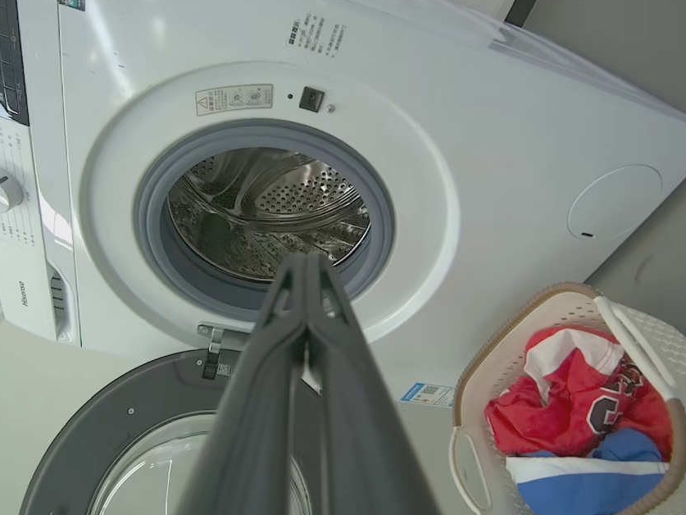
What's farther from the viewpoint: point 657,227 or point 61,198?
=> point 657,227
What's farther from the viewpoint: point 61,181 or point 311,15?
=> point 61,181
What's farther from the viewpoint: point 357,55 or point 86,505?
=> point 86,505
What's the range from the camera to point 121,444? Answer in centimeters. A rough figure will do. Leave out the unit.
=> 53
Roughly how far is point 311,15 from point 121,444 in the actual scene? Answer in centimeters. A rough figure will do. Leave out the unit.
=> 58
